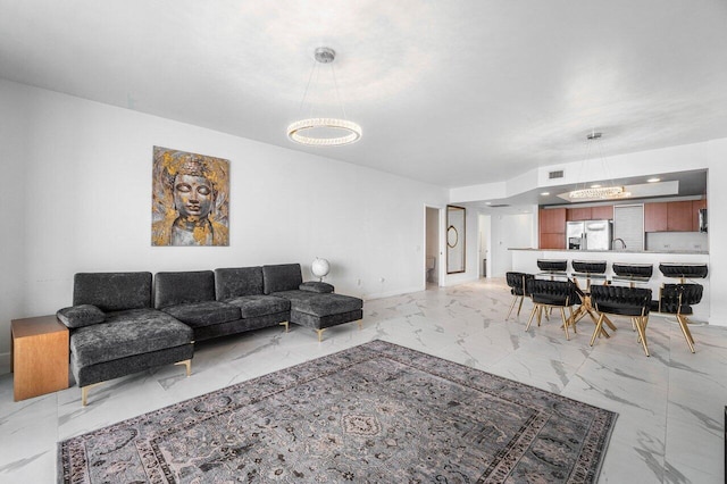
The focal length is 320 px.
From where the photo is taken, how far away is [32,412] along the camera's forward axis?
8.08 feet

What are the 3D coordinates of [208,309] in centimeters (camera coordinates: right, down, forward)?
(-181, 79, 376)

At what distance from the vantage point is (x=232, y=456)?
6.46 feet

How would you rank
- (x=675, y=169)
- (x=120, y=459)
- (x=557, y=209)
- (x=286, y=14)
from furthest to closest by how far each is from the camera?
(x=557, y=209) > (x=675, y=169) > (x=286, y=14) > (x=120, y=459)

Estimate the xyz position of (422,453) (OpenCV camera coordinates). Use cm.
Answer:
(36, 131, 200)

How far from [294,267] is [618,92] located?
476cm

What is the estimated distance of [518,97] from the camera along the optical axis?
3574mm

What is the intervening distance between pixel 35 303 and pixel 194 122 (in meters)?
2.77

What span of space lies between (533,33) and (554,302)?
3520mm

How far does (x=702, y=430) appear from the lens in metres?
2.27

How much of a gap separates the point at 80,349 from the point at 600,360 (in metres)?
5.01

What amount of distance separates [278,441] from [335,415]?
18.6 inches

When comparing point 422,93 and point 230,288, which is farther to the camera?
point 230,288

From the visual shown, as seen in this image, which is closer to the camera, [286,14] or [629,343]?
[286,14]

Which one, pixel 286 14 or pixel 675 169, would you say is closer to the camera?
pixel 286 14

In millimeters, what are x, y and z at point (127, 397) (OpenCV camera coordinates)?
(-1970, 1296, 2699)

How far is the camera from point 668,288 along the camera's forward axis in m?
4.00

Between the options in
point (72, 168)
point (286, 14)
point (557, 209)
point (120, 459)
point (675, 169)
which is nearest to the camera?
point (120, 459)

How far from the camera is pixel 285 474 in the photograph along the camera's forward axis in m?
1.81

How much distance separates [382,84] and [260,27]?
1294 mm

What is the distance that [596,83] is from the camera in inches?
128

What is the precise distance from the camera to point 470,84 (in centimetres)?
329

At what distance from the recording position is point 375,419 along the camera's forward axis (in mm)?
2387
